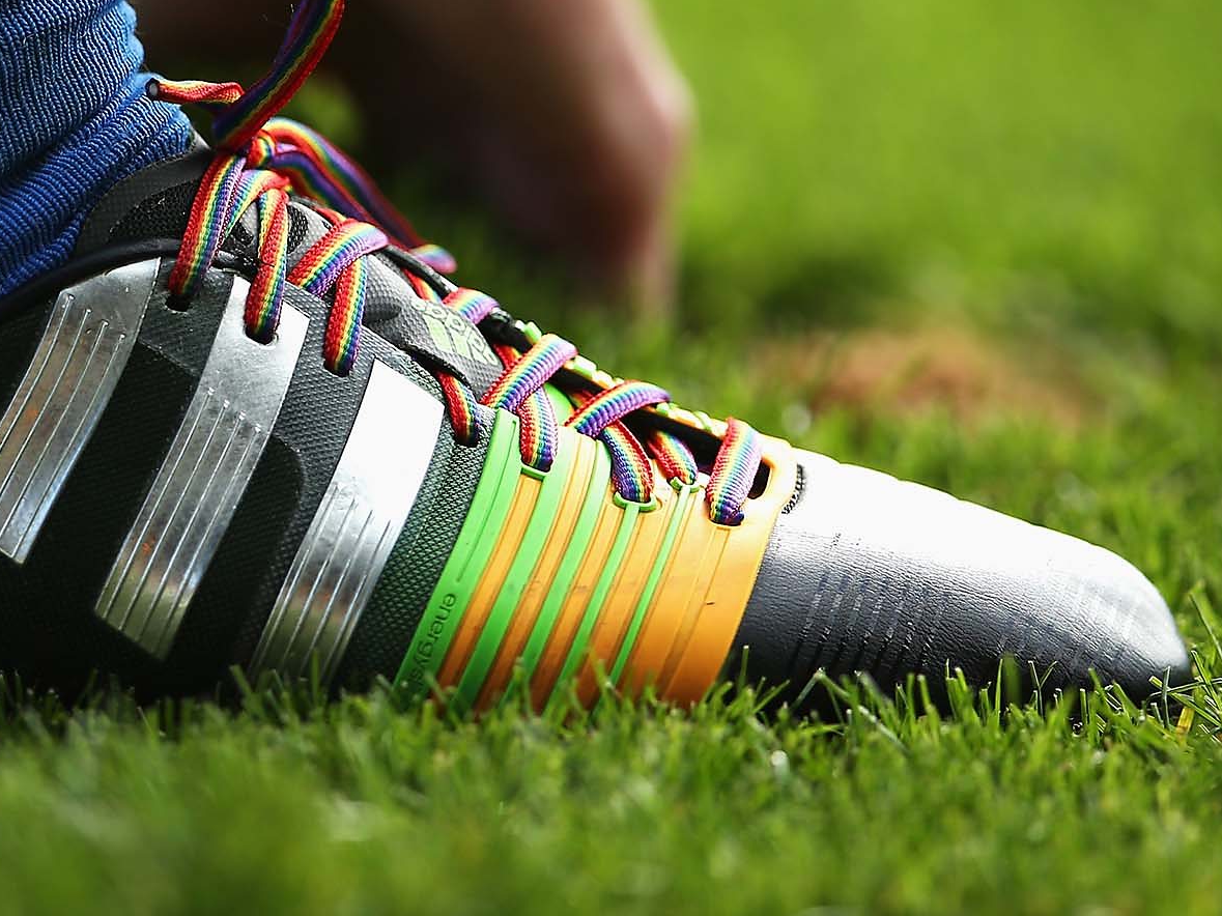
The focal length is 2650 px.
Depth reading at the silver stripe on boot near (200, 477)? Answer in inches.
16.7 in.
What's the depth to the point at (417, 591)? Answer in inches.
16.9 in.
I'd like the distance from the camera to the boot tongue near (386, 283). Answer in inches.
17.8 in.
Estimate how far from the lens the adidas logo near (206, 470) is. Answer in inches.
16.7 in.
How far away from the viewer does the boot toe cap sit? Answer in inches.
17.2 in.
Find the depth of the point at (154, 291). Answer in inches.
16.8 in.
